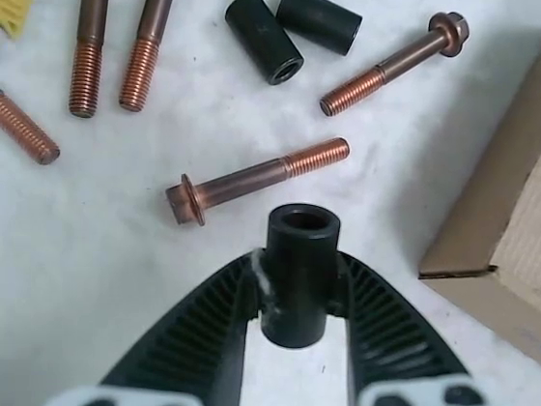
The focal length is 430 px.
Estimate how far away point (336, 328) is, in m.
0.175
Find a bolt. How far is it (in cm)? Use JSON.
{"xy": [449, 31], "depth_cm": 19.4}
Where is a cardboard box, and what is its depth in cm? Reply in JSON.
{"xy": [523, 253], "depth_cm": 19.2}
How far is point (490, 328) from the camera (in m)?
0.186
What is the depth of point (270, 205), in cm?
17.9
